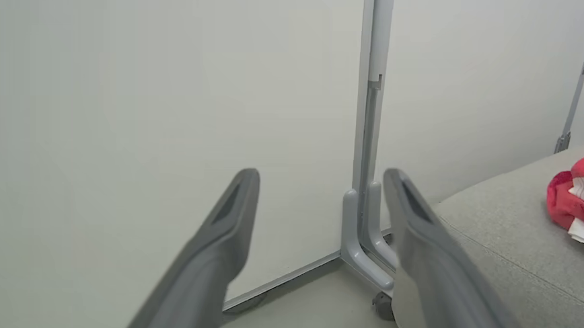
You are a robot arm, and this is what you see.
In camera coordinates, the spot at pixel (325,192) has a depth of 0.730m.
In camera coordinates, the spot at pixel (112,177) has a depth of 0.509m.
In camera coordinates, the spot at pixel (177,287) has a depth of 0.070m.
In camera coordinates, the spot at pixel (358,122) has a depth of 0.705m.
In camera coordinates, the spot at pixel (159,117) has a depth of 0.511m.
In camera coordinates, the spot at pixel (557,315) has a depth of 0.321m.
In this image, the depth of the spot at pixel (216,114) is roughly 0.551m.
